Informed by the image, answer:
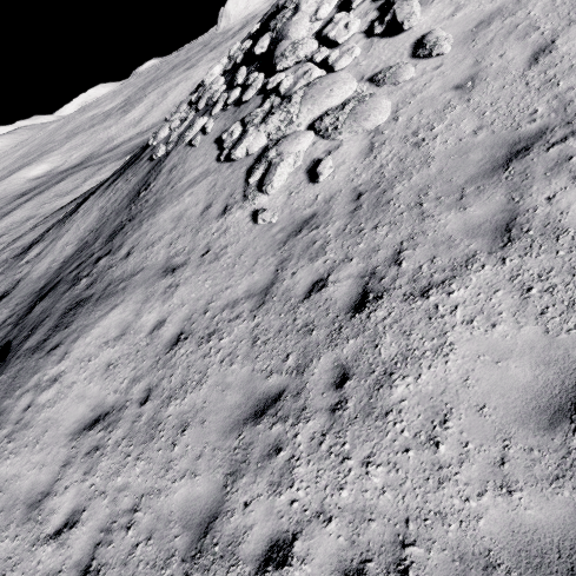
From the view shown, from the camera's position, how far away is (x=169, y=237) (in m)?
11.6

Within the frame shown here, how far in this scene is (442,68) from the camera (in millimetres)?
8780

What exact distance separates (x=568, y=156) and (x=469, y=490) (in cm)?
499

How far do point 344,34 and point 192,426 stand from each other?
11.4 m

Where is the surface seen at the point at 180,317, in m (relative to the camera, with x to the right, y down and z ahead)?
(-2.45, 0.70, 8.45)

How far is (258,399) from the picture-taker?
19.1ft

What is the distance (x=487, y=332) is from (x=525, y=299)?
2.04ft

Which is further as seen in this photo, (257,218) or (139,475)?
(257,218)

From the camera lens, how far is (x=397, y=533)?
3.81 metres

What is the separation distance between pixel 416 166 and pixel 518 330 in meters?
4.12

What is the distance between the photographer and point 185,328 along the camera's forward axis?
26.5 feet

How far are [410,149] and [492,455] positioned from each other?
609 centimetres

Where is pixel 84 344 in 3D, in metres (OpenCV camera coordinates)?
(-5.39, 1.52, 9.68)

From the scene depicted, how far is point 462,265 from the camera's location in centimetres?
552

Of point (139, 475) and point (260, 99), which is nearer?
point (139, 475)

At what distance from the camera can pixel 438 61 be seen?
29.4 ft

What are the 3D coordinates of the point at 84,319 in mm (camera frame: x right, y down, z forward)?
(-5988, 962, 10804)

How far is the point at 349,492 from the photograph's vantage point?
4.29 m

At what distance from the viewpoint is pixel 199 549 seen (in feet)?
15.3

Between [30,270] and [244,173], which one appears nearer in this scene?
[244,173]

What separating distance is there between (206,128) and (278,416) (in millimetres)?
12345

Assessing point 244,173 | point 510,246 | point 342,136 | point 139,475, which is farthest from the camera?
point 244,173

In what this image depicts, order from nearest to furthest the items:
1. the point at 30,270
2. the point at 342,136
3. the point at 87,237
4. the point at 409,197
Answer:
the point at 409,197, the point at 342,136, the point at 87,237, the point at 30,270
